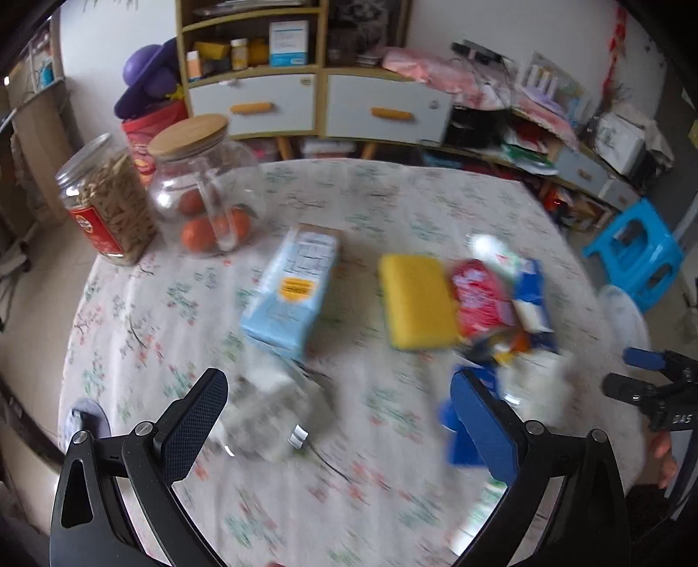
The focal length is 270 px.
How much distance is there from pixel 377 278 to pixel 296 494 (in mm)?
198

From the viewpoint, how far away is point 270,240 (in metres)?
0.27

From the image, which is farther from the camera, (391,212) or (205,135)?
(391,212)

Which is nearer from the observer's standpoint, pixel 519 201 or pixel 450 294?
pixel 450 294

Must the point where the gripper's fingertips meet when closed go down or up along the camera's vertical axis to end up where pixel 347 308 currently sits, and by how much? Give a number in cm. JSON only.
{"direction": "up", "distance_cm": 2.2}

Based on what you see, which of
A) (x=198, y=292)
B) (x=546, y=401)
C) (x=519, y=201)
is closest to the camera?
(x=546, y=401)

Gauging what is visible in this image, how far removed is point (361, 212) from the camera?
0.997 ft

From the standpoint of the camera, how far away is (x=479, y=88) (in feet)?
1.83

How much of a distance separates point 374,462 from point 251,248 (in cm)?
22.6

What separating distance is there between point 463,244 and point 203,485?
356 mm

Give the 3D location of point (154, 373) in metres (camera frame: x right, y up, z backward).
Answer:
(-0.159, -0.068, -0.181)

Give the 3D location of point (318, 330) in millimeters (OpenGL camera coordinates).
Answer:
(-19, -30, -218)

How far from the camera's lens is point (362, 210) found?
0.31m

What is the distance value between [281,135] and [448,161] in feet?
1.83

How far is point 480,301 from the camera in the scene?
0.20 metres

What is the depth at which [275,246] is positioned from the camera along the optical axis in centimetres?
26.5

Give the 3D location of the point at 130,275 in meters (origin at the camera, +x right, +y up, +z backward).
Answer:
(-0.239, 0.021, -0.235)

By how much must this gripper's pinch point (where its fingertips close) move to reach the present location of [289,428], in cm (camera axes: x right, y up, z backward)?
(-3.5, -5.6, -3.1)

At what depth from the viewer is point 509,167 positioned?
2.617 ft

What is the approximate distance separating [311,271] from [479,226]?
0.25 metres

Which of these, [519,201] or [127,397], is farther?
[519,201]

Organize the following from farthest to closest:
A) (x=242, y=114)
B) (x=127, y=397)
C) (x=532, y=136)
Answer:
(x=532, y=136), (x=242, y=114), (x=127, y=397)

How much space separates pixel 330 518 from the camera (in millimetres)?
137

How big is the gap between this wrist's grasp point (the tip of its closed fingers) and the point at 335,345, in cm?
8.2

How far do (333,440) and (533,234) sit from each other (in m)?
0.40

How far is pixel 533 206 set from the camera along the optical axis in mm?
382

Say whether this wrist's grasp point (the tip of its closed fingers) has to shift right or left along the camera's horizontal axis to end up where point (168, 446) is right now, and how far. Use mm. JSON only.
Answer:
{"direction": "left", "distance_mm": 51}
